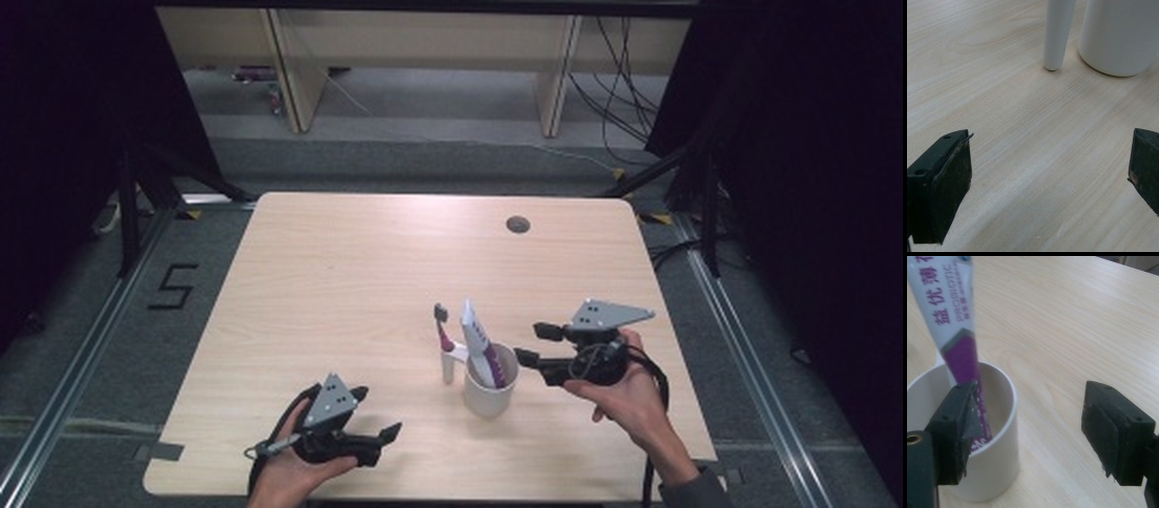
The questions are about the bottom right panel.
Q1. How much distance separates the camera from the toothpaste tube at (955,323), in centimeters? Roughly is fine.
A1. 12

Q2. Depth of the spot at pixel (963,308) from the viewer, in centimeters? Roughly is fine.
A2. 12

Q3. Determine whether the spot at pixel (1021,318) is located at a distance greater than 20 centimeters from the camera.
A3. Yes.

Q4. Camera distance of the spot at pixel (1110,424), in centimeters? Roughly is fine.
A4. 8

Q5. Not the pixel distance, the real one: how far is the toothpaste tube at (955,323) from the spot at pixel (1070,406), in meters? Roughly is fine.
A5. 0.17

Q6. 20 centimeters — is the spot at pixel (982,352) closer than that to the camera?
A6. No.

